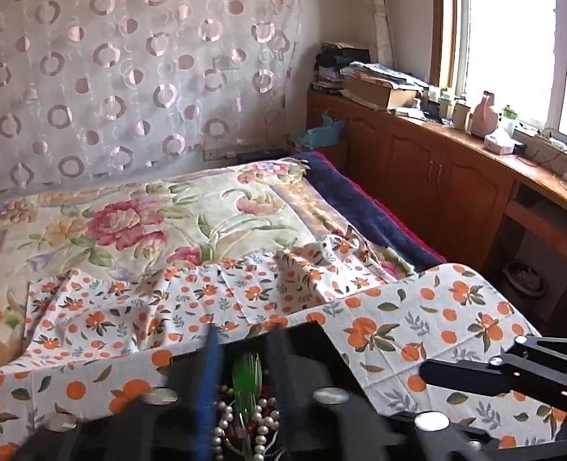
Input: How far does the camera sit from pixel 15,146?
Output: 140.4cm
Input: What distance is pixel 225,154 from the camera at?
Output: 211.1cm
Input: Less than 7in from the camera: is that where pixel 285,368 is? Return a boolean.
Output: true
